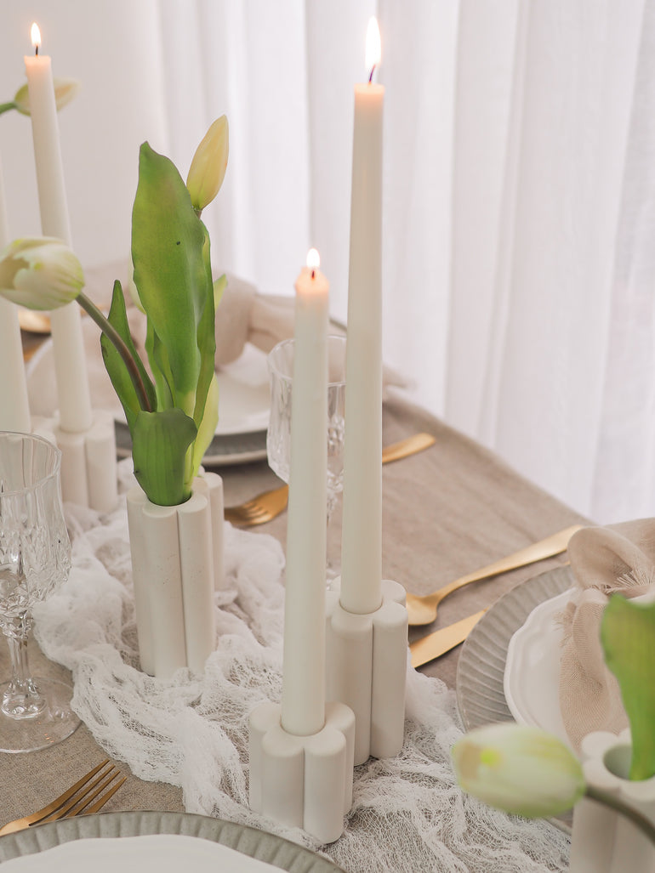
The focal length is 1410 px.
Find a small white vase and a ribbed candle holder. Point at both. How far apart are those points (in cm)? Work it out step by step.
Small white vase: at (176, 576), depth ≈ 83.8 cm
Ribbed candle holder: at (369, 668), depth ≈ 77.7 cm
Difference across the image ≈ 12.1 cm
Depth difference = 83.8 - 77.7 = 6.1 cm
Straight-line distance = sqrt(difference across the image^2 + depth difference^2) = sqrt(12.1^2 + 6.1^2) = 13.6 cm
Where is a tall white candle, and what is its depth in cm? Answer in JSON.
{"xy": [367, 359], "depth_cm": 73.5}
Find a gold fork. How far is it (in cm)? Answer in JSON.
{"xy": [281, 494], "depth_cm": 106.1}
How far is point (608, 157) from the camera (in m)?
1.418
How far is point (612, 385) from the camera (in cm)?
156.4
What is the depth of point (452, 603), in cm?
93.9
